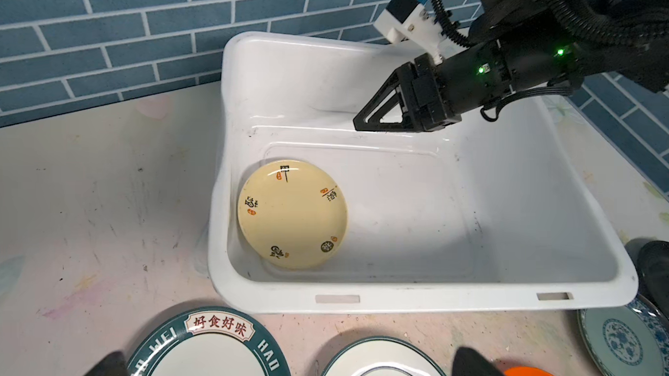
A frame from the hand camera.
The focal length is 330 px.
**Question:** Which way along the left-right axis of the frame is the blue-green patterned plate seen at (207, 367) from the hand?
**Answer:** Left.

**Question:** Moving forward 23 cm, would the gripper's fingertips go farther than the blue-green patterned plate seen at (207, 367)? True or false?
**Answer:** True.

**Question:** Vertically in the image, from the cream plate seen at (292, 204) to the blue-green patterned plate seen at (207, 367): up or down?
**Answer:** Down.

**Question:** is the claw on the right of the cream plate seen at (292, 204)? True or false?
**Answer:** False.

